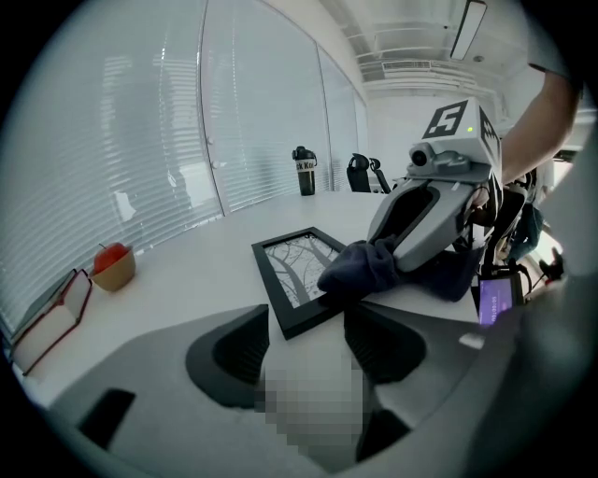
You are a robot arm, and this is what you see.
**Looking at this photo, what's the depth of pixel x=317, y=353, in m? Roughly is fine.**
Approximately 0.08m.

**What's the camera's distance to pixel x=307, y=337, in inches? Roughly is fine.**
It's 4in away.

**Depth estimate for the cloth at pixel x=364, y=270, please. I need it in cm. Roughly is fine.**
Roughly 10cm from the viewpoint.

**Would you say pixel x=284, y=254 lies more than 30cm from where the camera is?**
No

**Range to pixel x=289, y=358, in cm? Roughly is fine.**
8cm or so.

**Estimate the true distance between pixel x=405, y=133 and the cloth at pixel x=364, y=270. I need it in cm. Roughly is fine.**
Just about 338cm.

